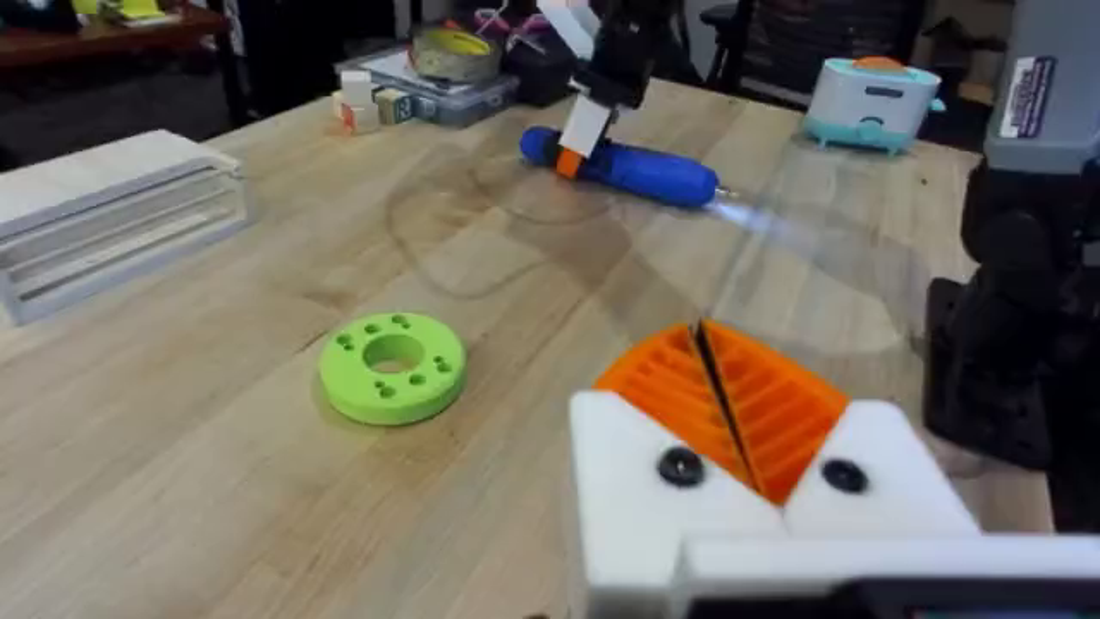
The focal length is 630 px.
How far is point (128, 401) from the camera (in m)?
0.366
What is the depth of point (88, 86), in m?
3.001
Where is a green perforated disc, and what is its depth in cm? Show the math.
Pixel: (396, 355)
Endpoints: (320, 368), (464, 368)
Span in the image = 464 − 320 = 144 px
True span ≈ 8.6 cm
Depth = focal length × true span / span in the image = 630 × 8.6 / 144 = 37.6 cm
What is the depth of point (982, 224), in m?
0.374
